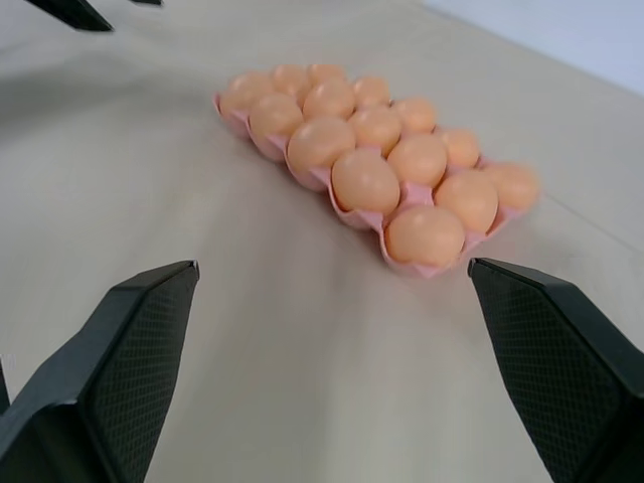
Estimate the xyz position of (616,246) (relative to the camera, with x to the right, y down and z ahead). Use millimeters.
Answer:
(227, 4, 297)

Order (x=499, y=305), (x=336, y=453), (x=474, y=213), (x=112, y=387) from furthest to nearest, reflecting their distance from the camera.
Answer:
(x=474, y=213) > (x=336, y=453) > (x=499, y=305) > (x=112, y=387)

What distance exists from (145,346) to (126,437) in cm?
1.5

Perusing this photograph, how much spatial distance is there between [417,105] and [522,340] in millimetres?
266

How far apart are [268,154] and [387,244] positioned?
12.0cm

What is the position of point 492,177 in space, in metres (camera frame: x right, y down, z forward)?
(0.119, -0.043, 0.267)

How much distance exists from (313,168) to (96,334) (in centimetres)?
21.0

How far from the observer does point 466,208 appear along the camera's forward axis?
0.812 feet

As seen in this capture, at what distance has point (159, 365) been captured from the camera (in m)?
0.076

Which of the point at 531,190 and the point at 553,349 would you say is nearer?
the point at 553,349

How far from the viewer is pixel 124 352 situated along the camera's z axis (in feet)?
0.206

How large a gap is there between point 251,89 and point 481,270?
0.908 feet

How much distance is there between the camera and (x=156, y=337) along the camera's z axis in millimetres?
76

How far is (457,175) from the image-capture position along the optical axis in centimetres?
26.0

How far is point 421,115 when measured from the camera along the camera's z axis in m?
0.306

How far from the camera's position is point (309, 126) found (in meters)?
0.264

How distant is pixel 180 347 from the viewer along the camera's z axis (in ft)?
0.299

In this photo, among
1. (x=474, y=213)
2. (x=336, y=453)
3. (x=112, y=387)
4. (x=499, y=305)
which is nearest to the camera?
(x=112, y=387)

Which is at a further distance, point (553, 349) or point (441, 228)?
point (441, 228)

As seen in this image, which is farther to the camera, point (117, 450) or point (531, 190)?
point (531, 190)

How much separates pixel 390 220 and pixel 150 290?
0.618ft

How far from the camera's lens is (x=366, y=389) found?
0.197m

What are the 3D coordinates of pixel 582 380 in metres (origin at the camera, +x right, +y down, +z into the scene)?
(0.042, 0.022, 0.062)
